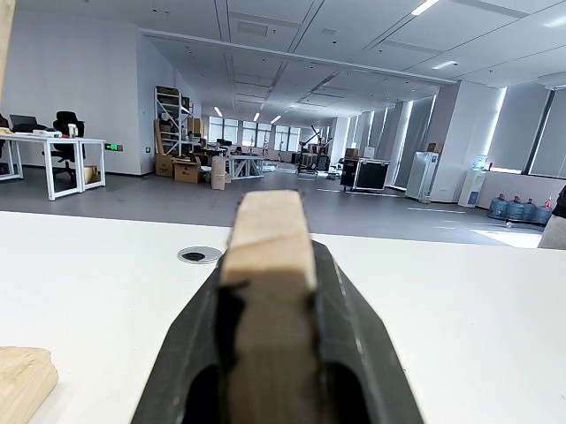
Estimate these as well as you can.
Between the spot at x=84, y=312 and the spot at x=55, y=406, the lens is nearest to the spot at x=55, y=406.
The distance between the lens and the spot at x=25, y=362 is 130 mm.
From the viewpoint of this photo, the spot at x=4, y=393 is 114 mm away.
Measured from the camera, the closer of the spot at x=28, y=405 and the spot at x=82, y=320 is the spot at x=28, y=405.
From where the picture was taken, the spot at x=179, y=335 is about 66 mm away.
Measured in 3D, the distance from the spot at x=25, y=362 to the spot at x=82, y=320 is 73 mm.
